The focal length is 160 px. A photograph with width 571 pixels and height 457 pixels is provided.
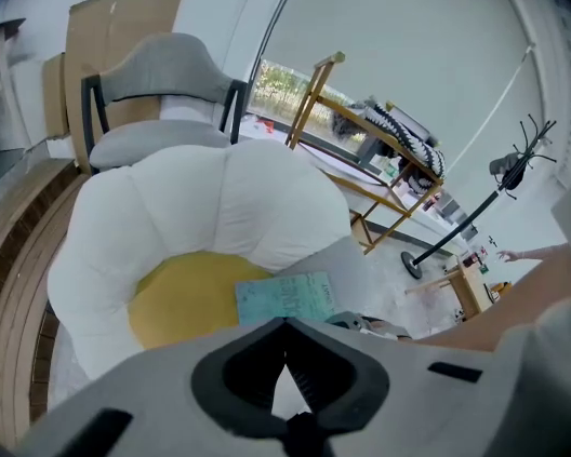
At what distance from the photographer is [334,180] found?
0.635m

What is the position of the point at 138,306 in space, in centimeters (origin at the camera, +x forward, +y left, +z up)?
(28.3, 35.0, -18.1)

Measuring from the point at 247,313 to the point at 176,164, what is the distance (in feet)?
1.342

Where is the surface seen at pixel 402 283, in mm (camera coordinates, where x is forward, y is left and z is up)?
(1087, -929, -424)

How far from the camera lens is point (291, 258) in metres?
0.522

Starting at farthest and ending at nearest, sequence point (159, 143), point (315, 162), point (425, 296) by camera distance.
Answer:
1. point (425, 296)
2. point (315, 162)
3. point (159, 143)

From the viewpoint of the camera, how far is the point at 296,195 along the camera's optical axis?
19.48 inches

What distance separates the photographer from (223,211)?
46.2 centimetres

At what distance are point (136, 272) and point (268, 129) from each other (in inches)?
37.22

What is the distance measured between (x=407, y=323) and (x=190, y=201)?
1.381 m

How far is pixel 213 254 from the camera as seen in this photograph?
489 mm

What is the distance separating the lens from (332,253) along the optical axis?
508mm

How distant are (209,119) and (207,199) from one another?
0.536m

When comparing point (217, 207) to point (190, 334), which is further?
point (217, 207)

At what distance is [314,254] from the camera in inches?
20.25

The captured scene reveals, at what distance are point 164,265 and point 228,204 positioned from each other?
0.254 meters

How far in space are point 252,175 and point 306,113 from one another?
11.10 inches

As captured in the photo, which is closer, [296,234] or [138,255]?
[138,255]

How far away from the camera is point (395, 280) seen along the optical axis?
1.079 metres

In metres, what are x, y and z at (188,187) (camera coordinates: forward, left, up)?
(0.391, 0.256, 0.112)

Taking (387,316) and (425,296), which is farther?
(425,296)

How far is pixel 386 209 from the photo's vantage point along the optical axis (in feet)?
4.019

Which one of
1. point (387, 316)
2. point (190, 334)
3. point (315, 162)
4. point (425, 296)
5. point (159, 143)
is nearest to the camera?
point (190, 334)
